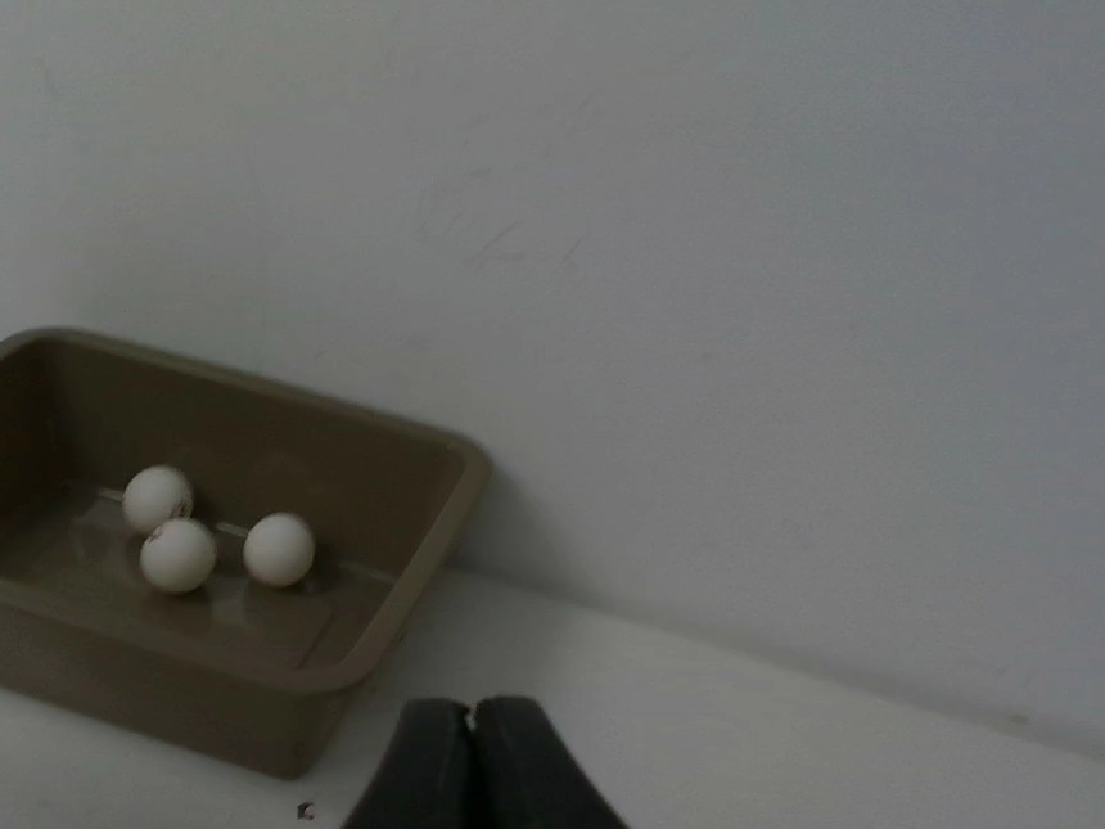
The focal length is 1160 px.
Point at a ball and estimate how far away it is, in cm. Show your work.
Pixel: (282, 535)
Opposite edges: (278, 513), (278, 586)
Size in pixels = 586 - 513 = 73 px
Actual size ≈ 4.2 cm
Depth = focal length · actual size / size in pixels = 1160 · 4.2 / 73 = 66.7 cm
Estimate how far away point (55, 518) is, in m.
0.710
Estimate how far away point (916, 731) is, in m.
0.649
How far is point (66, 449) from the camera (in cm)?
73.5
